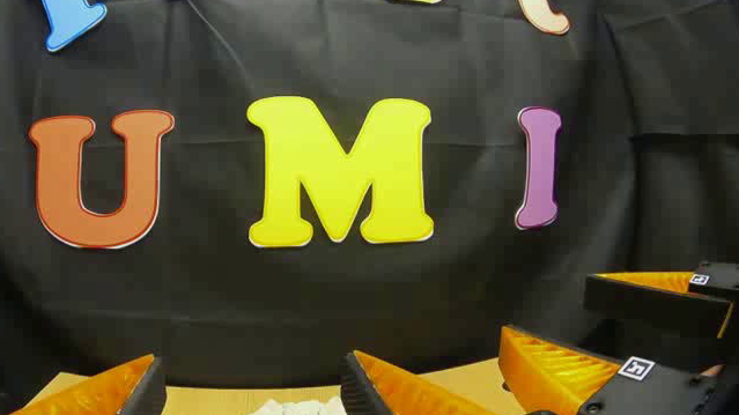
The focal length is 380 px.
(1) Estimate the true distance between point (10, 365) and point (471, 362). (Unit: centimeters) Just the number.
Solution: 106.4
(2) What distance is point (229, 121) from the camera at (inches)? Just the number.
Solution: 23.8
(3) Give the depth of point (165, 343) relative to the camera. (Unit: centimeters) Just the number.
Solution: 57.2
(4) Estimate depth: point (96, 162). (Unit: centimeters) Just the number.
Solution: 53.4
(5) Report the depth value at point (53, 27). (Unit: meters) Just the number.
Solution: 0.479
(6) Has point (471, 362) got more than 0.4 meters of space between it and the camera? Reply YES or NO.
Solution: YES
